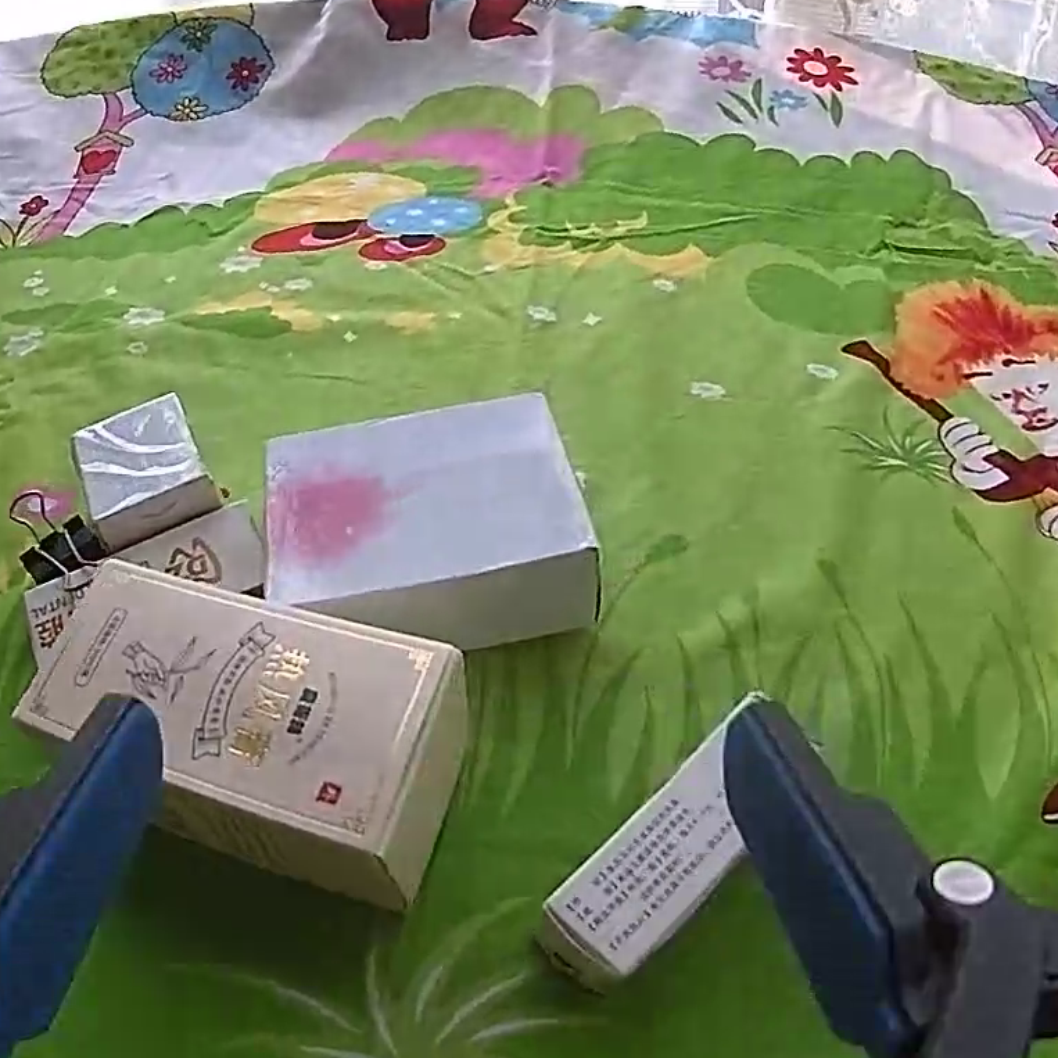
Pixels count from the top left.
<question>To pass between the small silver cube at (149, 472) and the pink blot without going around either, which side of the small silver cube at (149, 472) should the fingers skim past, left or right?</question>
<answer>right</answer>
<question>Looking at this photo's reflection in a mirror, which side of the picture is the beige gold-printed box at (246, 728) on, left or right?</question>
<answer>right</answer>
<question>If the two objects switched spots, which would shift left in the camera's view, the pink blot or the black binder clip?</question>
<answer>the pink blot</answer>
